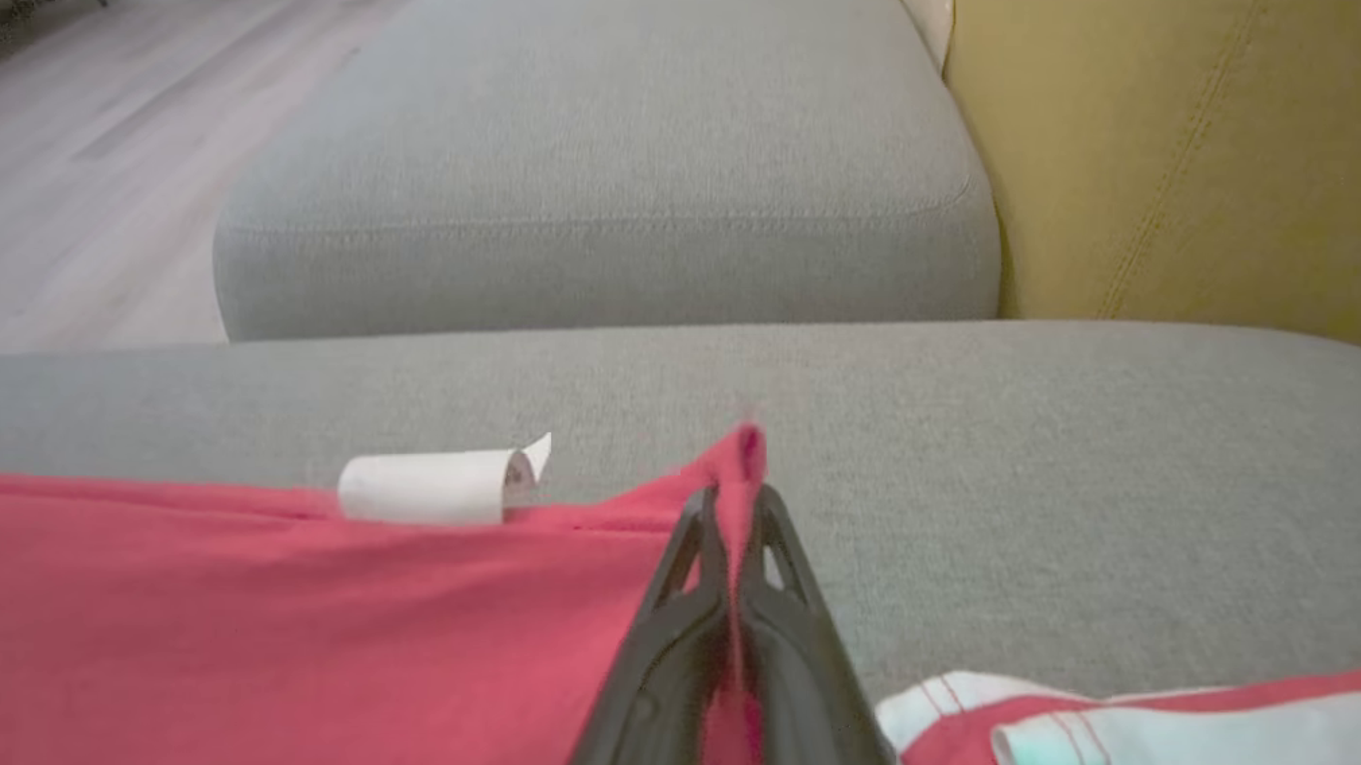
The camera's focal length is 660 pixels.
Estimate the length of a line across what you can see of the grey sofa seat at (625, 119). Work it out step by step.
True size ≈ 50.1 cm
Endpoints: (282, 130), (955, 110)
Size in the image = √((955 − 282)² + (130 − 110)²) = 673 px
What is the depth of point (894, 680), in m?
0.168
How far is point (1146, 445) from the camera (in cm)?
23.2
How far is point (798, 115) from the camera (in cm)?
46.4
